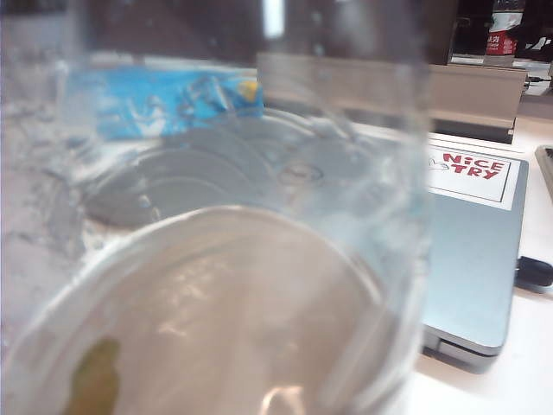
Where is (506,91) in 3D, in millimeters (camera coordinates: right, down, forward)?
(270, -138, 474)

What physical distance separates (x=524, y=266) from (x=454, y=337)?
0.084 metres

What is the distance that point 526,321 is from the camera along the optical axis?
219 millimetres

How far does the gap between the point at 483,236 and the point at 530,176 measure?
156 millimetres

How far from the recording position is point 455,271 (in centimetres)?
22.3

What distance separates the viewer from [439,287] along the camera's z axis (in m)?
0.213

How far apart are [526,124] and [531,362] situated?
36.4cm

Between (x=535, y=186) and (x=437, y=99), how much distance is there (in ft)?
0.673

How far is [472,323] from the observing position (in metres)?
0.191

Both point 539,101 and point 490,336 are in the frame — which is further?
point 539,101

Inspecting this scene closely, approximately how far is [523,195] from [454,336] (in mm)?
160

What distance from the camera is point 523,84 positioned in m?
0.466

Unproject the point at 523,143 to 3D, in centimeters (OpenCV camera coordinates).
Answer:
(25.7, -6.6, 42.1)

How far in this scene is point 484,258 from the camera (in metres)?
0.232

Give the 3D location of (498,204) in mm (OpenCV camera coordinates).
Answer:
(154, -1, 282)

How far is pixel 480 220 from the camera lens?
10.43 inches

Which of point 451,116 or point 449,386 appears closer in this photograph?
point 449,386

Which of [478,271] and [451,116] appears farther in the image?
[451,116]

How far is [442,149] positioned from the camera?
1.200 feet

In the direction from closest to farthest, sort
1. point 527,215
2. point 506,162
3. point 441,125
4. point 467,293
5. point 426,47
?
point 467,293
point 527,215
point 506,162
point 441,125
point 426,47

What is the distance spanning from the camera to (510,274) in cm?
22.0

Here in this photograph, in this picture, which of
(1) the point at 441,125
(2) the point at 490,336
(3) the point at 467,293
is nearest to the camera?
(2) the point at 490,336

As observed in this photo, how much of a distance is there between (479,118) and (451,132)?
0.065m
